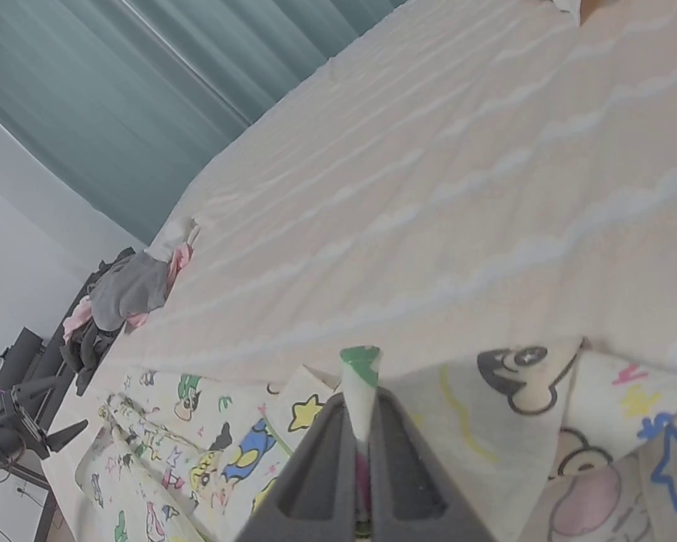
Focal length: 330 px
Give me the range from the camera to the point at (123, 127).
approx. 67.2 in
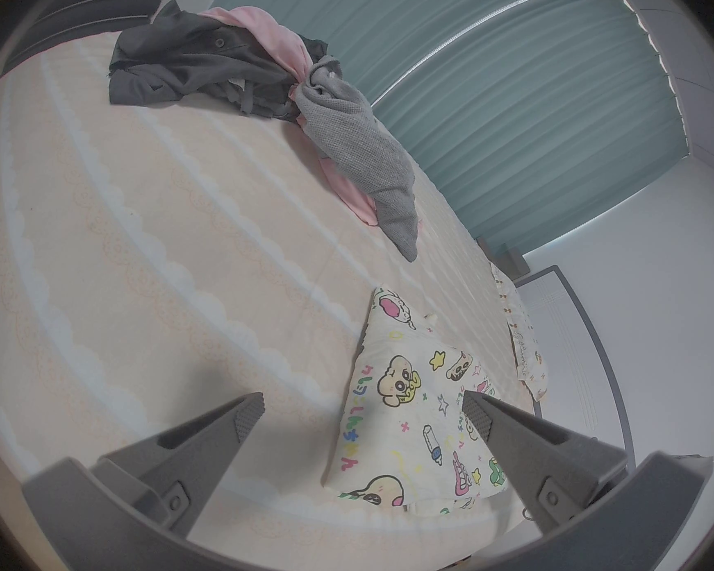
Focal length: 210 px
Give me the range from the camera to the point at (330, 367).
approx. 6.5 in
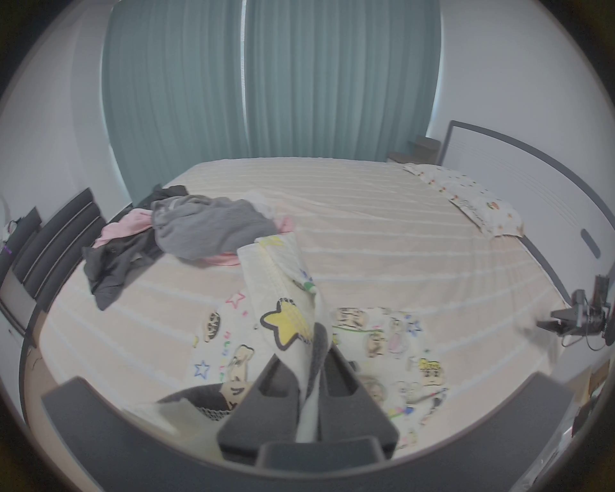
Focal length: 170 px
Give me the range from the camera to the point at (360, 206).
approx. 21.4 in
